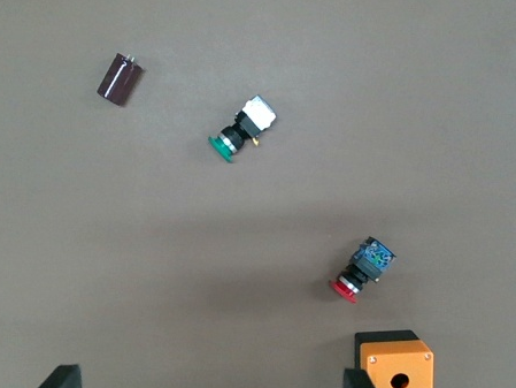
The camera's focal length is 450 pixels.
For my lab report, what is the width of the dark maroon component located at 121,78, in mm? 33 mm.
